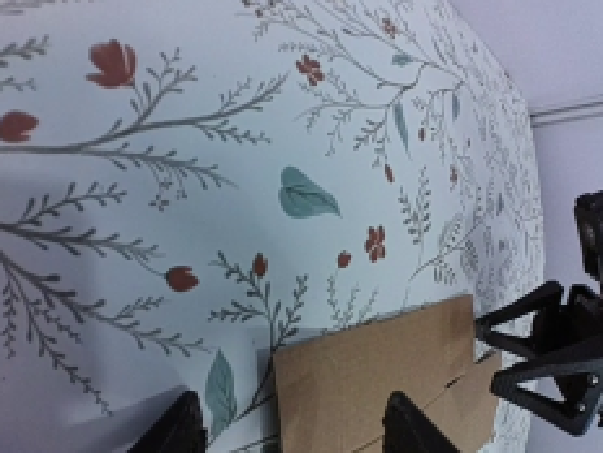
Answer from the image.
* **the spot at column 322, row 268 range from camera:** 0.135 meters.
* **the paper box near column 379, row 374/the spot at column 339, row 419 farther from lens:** The paper box near column 379, row 374.
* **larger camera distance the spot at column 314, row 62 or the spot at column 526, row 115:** The spot at column 526, row 115.
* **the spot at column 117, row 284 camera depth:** 0.084 meters.
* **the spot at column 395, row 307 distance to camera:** 0.168 meters.
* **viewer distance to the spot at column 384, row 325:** 0.158 meters.
